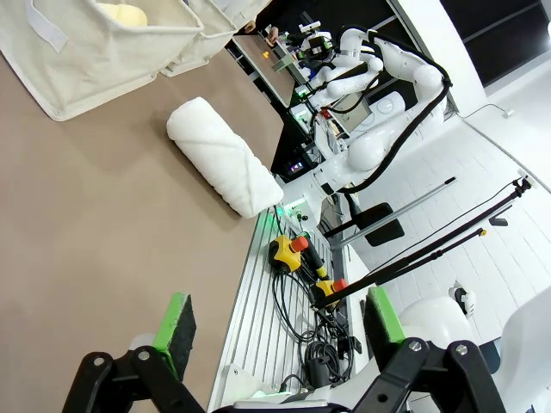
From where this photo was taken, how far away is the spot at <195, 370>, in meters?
Around 0.291 meters.
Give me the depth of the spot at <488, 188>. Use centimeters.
Maybe 236.8 centimeters.
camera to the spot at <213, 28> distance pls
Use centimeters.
Around 72.4 centimeters.
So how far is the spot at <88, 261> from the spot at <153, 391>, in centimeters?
It's about 22.6 centimeters.
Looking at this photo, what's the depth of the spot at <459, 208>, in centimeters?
The camera is 247.0 centimeters from the spot at <459, 208>.
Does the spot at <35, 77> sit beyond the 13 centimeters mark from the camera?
yes
